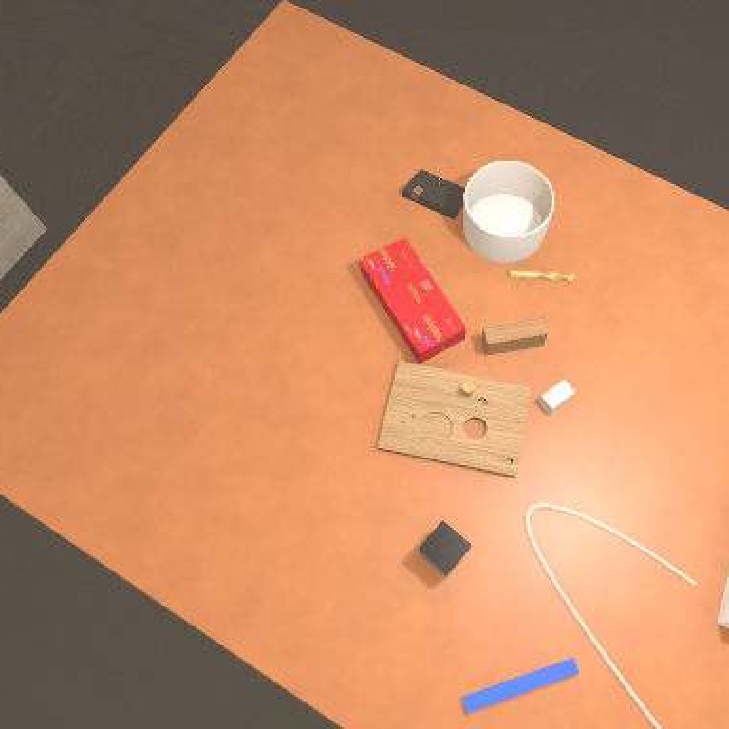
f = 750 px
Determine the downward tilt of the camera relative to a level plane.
about 68 deg

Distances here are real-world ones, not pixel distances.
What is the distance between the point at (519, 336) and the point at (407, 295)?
about 0.18 m

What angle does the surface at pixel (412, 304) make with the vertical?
about 90 deg

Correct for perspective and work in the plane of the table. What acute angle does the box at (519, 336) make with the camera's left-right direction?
about 8 deg

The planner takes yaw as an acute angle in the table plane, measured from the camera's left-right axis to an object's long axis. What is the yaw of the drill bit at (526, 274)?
about 6 deg

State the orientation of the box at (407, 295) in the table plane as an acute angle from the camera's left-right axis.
about 61 deg

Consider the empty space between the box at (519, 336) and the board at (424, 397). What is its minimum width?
about 0.04 m

